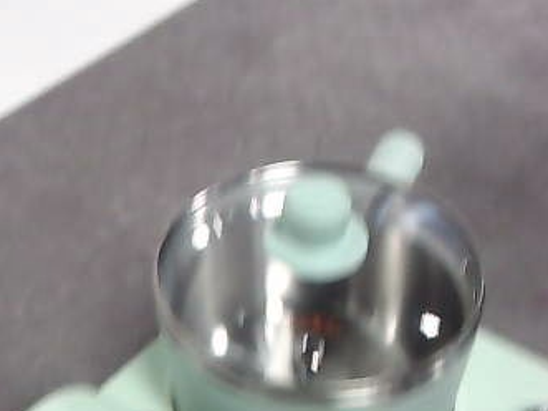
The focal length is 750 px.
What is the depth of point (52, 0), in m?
0.780
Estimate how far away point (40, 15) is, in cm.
77.7
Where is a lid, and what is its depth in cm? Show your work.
Position in the image: (313, 280)
Opposite edges: (163, 326), (468, 243)
Size in the image = √((468 - 163)² + (326 - 243)²) = 316 px
True size ≈ 15.5 cm
Depth = focal length · true size / size in the image = 750 · 15.5 / 316 = 36.8 cm
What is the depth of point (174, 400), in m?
0.415
